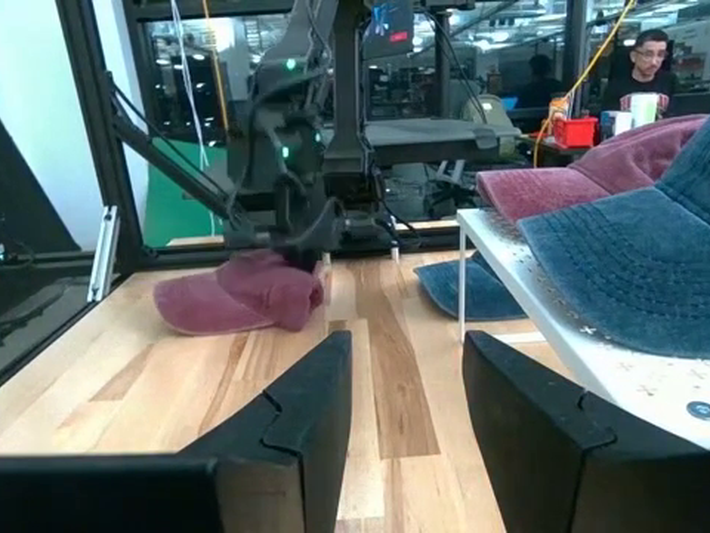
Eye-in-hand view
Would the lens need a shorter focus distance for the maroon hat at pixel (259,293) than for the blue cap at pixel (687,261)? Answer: No
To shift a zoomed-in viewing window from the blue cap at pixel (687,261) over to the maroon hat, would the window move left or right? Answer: Left
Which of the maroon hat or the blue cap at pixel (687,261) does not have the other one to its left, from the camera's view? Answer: The maroon hat
